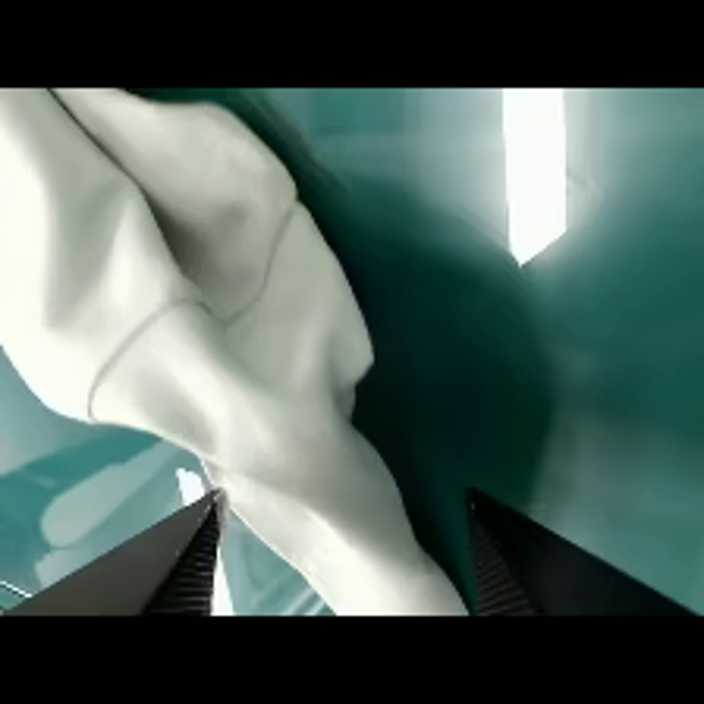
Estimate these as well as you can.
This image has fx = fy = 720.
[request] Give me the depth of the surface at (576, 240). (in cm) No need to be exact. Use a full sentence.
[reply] The range from the camera to the surface at (576, 240) is 16 cm.
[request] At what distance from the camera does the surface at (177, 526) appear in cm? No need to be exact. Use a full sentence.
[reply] The camera sees the surface at (177, 526) at a depth of 14 cm.
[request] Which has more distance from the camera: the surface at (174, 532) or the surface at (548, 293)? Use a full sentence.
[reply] Of the pair the surface at (548, 293) and the surface at (174, 532), the one farther out is the surface at (548, 293).
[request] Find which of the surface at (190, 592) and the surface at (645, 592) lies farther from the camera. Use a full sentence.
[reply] Comparing how far the surface at (190, 592) and the surface at (645, 592) are from the camera, the farther is the surface at (190, 592).
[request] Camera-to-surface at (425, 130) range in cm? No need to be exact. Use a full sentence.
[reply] Looking through the camera, the surface at (425, 130) is about 17 cm away.
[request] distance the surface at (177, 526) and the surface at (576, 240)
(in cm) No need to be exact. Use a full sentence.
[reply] The surface at (177, 526) and the surface at (576, 240) sit about 10 cm from each other.
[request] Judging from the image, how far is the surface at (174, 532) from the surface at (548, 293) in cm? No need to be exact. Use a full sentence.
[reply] Going straight from the surface at (174, 532) to the surface at (548, 293) covers 10 cm.
